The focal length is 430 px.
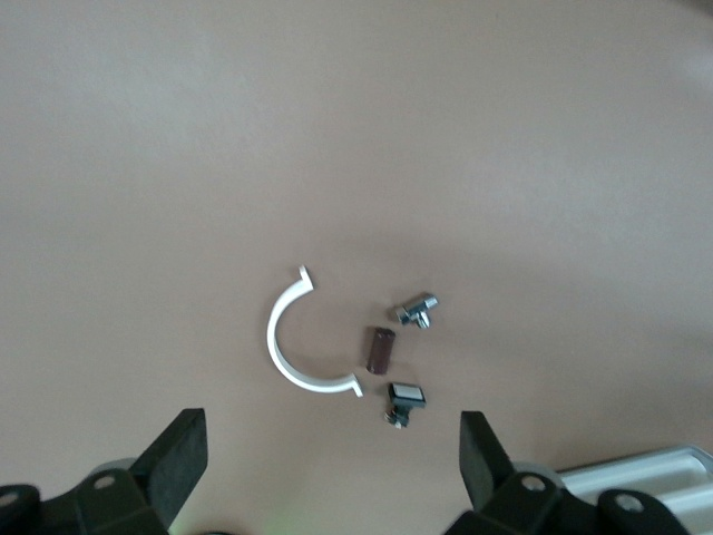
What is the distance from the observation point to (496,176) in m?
0.58

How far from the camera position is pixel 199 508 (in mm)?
647

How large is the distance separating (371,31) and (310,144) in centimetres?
15.3

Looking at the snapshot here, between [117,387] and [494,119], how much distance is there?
62.2cm

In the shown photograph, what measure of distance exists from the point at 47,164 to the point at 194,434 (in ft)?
1.70

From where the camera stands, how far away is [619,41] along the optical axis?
56.0cm

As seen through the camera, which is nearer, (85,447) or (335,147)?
(335,147)

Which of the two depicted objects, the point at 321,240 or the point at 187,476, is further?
the point at 321,240

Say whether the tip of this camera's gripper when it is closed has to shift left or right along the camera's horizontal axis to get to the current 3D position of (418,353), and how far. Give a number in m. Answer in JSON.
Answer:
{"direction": "right", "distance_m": 0.096}

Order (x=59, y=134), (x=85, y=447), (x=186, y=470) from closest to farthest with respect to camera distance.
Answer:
1. (x=186, y=470)
2. (x=59, y=134)
3. (x=85, y=447)

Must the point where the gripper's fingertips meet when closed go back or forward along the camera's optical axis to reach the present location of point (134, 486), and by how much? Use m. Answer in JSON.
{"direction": "back", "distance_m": 0.054}

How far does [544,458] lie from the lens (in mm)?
706

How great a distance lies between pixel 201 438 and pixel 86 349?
52.2cm

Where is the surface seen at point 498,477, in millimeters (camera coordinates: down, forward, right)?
(55, 115, 37)

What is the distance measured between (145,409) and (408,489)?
417 mm

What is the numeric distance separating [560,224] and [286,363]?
1.424ft

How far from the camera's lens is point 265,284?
579 millimetres

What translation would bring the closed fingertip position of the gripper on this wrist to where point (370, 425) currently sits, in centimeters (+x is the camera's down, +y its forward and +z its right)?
(16.8, 48.6, 2.6)

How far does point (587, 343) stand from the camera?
0.66m

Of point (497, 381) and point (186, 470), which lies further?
point (497, 381)

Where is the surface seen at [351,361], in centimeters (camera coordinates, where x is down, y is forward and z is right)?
(12.8, 62.1, -1.2)

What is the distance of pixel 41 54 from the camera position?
0.48 m

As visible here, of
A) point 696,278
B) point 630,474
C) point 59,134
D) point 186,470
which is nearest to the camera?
point 186,470

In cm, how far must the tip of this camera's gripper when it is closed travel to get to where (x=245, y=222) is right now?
43.4

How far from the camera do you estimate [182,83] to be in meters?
0.51

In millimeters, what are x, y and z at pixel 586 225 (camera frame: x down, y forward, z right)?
(-67, 616, 325)

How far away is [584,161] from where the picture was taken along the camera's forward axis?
59.3 cm
